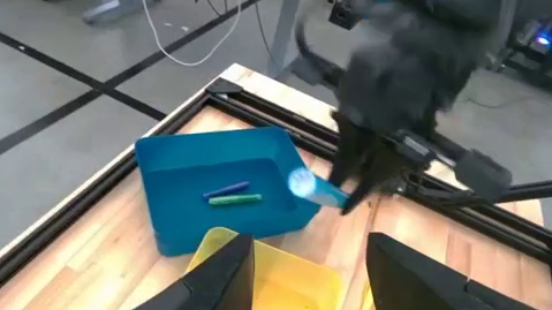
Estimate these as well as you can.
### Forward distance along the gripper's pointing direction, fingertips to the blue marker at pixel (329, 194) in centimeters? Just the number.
18.3

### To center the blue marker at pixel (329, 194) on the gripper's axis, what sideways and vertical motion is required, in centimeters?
right 2.9, then down 5.2

